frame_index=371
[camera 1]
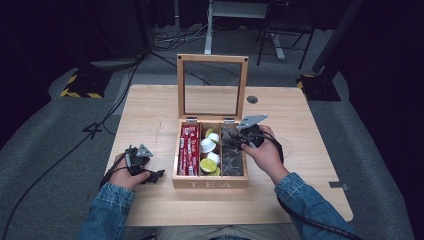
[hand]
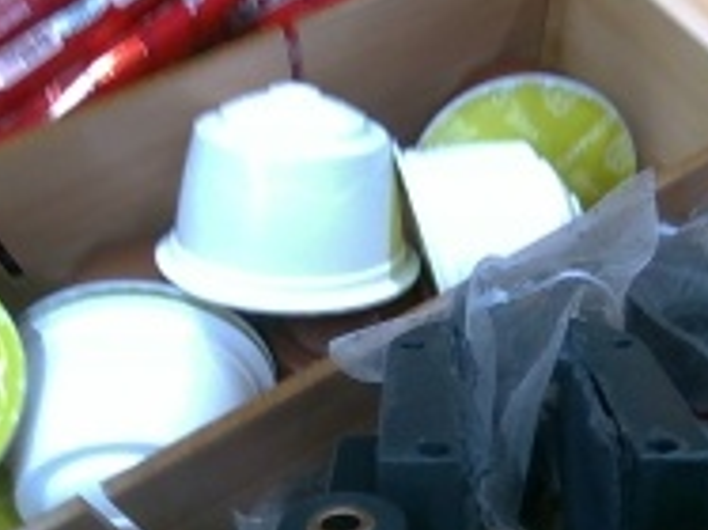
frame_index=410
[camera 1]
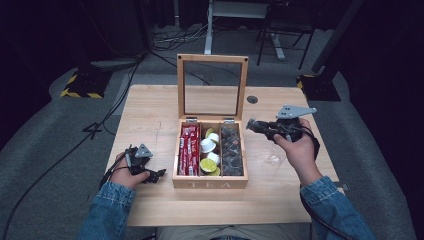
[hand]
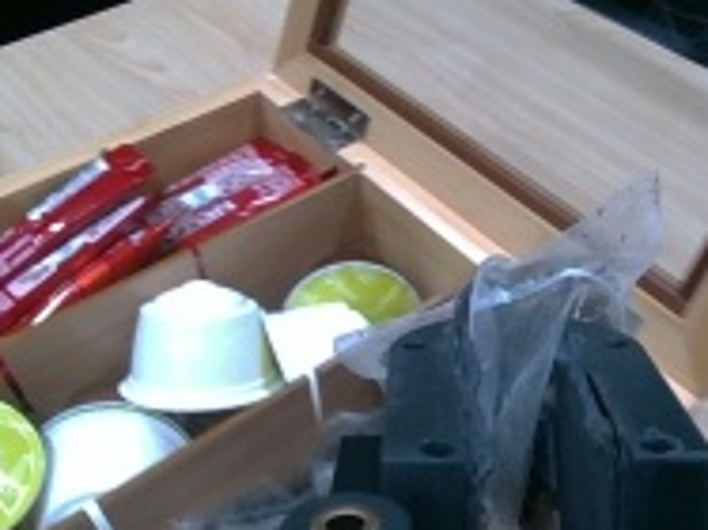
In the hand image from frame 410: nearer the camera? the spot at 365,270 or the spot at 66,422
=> The spot at 66,422.
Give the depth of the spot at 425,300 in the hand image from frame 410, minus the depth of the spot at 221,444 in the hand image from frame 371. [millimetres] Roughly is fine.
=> 178 mm.
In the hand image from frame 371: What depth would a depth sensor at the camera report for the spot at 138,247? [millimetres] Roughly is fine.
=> 182 mm.
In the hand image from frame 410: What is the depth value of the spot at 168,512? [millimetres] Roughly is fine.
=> 231 mm.
